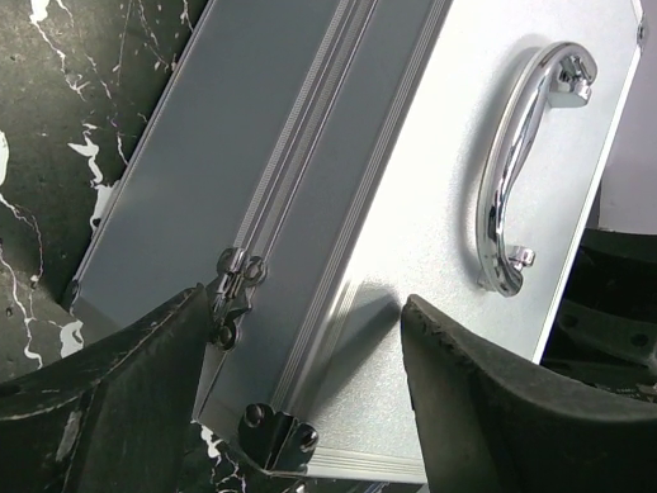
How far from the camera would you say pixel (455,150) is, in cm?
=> 15.1 centimetres.
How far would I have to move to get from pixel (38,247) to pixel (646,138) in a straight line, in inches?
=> 31.5 inches.
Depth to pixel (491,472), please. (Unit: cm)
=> 7.6 centimetres.
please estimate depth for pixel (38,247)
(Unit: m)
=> 0.220 metres.
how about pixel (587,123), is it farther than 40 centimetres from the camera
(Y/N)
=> N.
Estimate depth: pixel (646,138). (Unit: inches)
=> 28.9 inches.
